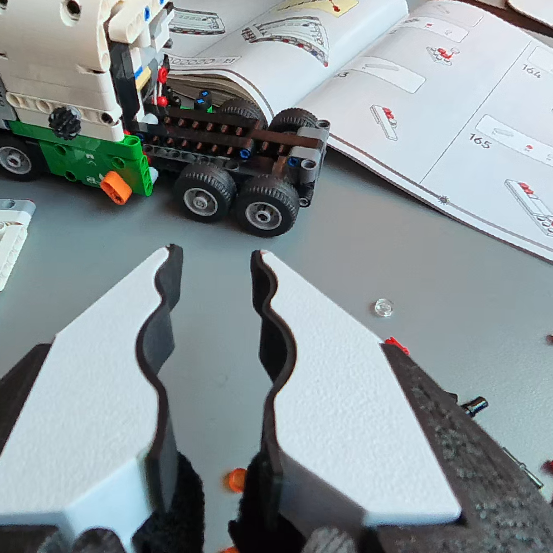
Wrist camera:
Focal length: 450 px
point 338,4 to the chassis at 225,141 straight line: 178 millimeters
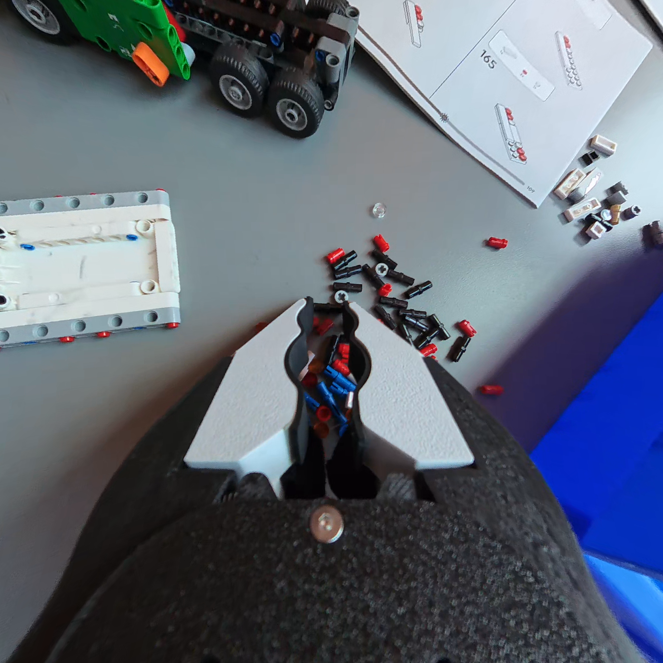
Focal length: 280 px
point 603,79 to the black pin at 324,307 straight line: 263 millimeters
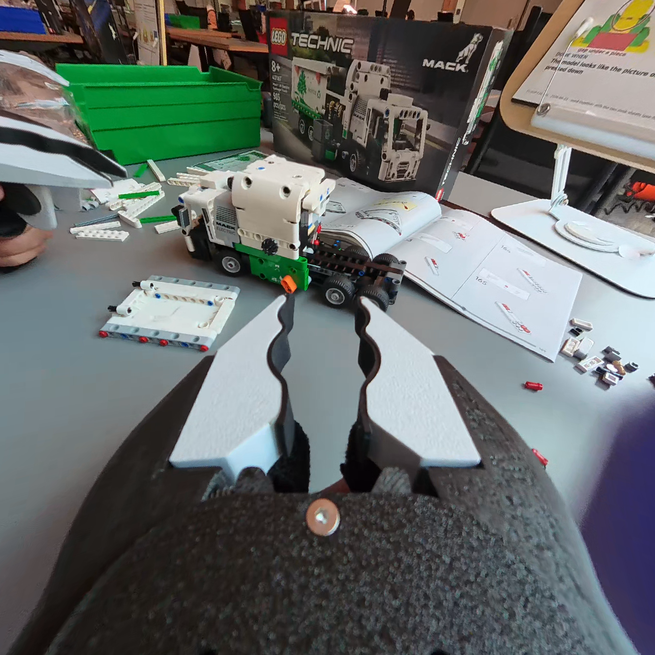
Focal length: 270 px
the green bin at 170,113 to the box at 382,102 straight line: 336 millimeters
